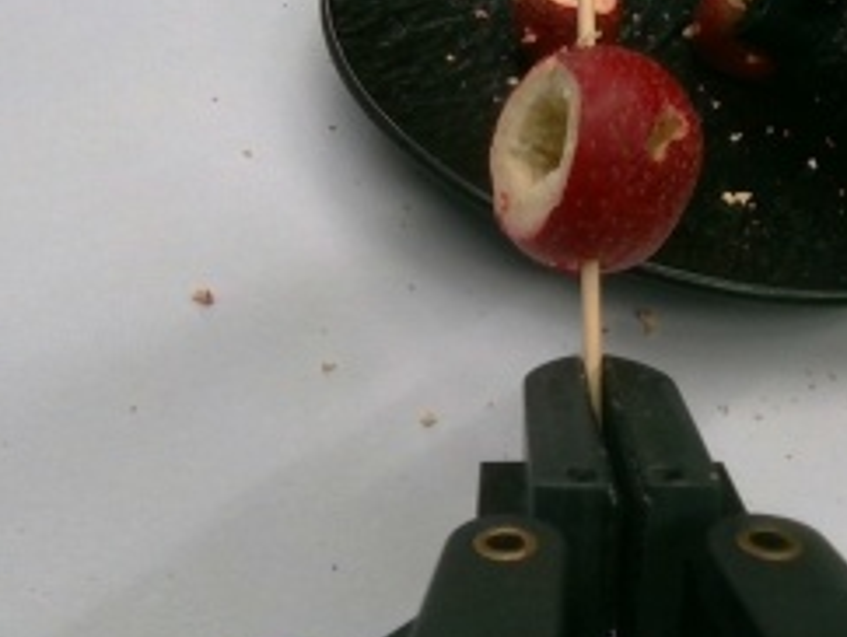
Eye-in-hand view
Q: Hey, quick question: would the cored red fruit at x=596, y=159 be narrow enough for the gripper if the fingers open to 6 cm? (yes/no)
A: Yes
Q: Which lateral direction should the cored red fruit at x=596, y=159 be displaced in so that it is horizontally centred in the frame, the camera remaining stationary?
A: left
